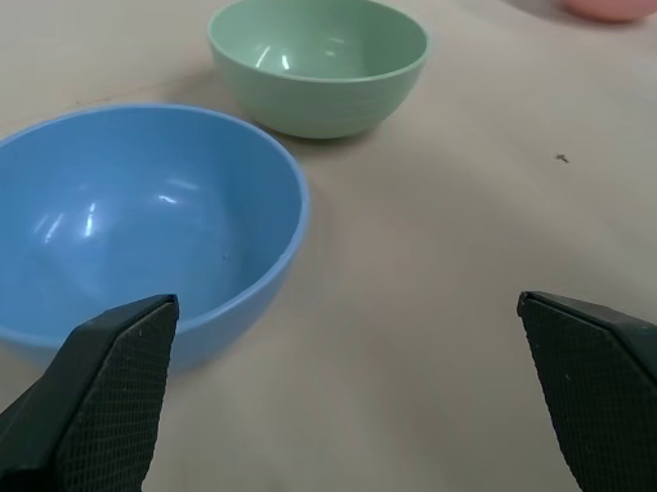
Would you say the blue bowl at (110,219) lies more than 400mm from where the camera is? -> Nope.
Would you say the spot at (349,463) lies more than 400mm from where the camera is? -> Nope.
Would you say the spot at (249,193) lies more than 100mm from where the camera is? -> Yep.
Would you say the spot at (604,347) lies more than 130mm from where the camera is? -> Nope.
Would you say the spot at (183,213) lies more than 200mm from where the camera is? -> Yep.
